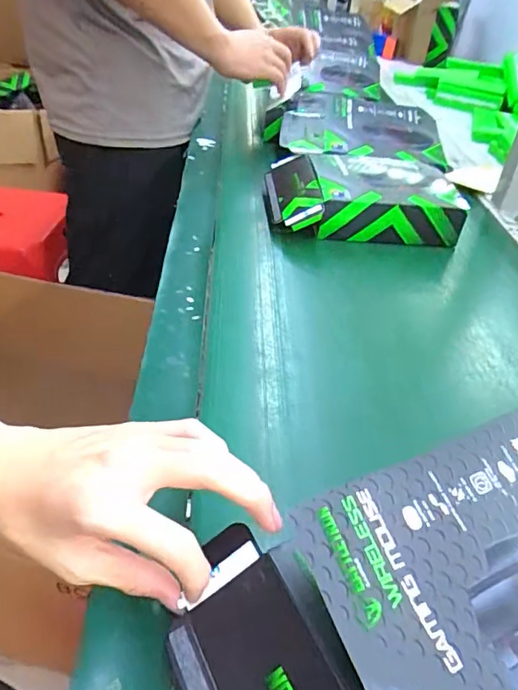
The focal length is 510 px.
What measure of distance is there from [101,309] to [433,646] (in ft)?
2.429

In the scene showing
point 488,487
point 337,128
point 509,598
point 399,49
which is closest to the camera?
point 509,598

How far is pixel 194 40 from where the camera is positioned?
0.783 m

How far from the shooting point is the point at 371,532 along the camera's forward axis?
0.772 ft

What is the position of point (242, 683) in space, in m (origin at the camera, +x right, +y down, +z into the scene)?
(-0.008, 0.157, 0.238)

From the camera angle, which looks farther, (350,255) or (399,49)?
(399,49)

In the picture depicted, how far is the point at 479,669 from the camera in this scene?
0.213 meters

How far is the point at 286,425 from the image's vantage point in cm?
40.2

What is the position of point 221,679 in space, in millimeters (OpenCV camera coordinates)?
(-18, 158, 242)

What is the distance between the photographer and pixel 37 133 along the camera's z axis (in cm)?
173.2

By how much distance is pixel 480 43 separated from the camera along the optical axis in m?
1.557

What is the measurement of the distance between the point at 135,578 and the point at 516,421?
22.2cm

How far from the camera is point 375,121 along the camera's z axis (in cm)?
79.5

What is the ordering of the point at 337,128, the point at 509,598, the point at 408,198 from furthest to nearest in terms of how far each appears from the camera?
the point at 337,128, the point at 408,198, the point at 509,598

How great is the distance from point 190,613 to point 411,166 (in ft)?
2.091

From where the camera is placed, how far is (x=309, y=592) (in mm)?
250

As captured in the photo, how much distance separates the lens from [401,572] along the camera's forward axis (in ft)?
0.753

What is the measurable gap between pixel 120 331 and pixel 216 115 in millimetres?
493

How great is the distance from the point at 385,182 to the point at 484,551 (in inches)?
20.14

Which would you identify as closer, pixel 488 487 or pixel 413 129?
pixel 488 487

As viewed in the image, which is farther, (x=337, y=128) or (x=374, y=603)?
(x=337, y=128)

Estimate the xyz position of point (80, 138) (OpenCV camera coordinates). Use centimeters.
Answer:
(-29.6, -34.2, 85.0)

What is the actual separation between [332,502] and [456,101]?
47.72 inches
